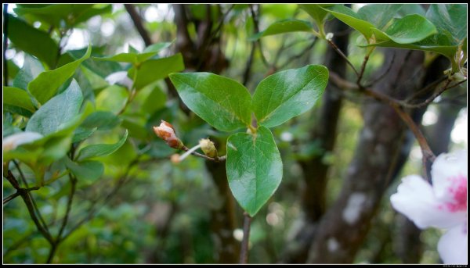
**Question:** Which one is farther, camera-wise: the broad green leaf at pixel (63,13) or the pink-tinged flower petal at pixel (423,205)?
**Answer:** The broad green leaf.

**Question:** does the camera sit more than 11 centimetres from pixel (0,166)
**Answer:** yes

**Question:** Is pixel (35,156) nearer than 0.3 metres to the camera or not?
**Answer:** yes

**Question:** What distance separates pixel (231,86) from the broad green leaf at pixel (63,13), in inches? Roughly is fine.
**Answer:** 5 inches

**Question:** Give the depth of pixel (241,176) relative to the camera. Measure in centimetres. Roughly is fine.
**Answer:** I'd estimate 20 centimetres.

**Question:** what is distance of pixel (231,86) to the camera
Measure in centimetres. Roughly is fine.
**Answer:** About 22 centimetres from the camera.

